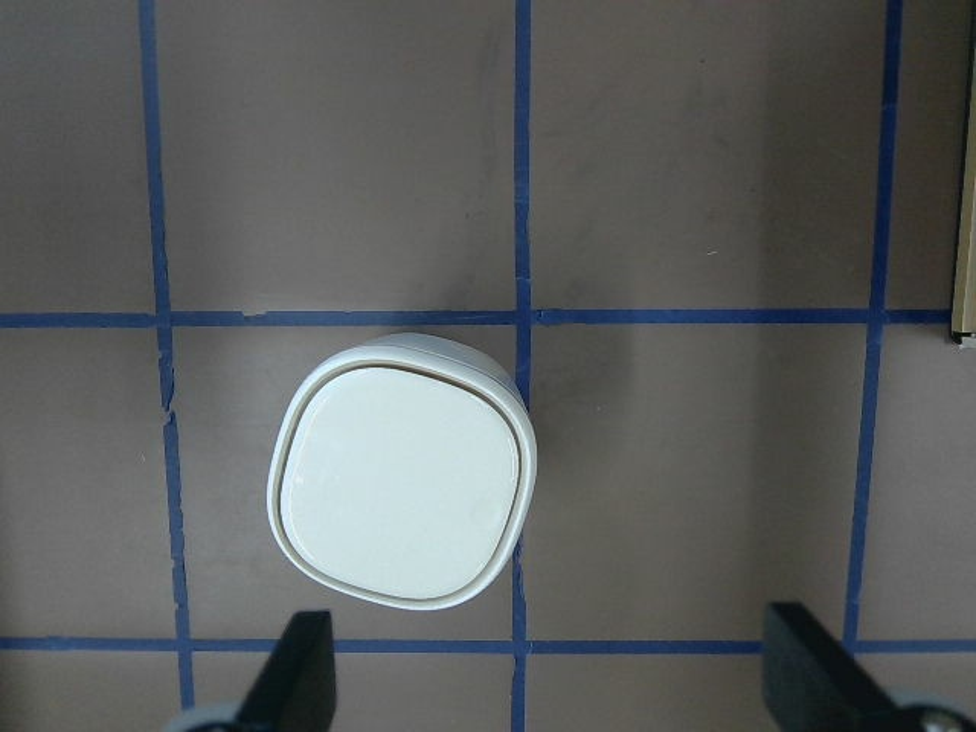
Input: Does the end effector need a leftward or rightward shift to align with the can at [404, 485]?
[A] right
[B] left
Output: B
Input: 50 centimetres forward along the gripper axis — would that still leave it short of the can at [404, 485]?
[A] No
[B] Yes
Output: A
